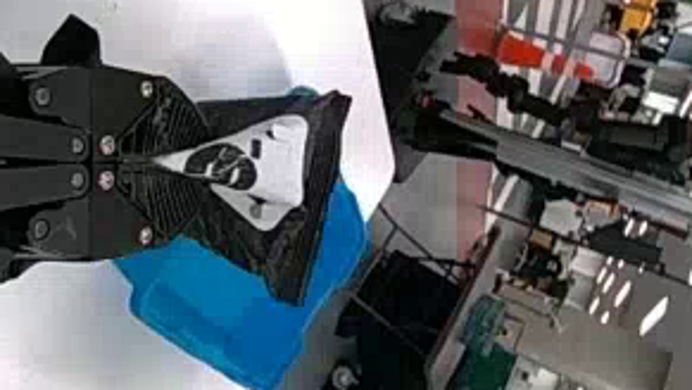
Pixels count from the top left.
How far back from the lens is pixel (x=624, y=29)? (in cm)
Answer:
801.8cm
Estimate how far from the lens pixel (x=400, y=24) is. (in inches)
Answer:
80.3in
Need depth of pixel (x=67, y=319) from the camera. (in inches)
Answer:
16.7in
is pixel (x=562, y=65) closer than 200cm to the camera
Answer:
No
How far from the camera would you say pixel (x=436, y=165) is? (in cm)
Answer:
381.5cm
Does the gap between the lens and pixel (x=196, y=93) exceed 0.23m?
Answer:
Yes
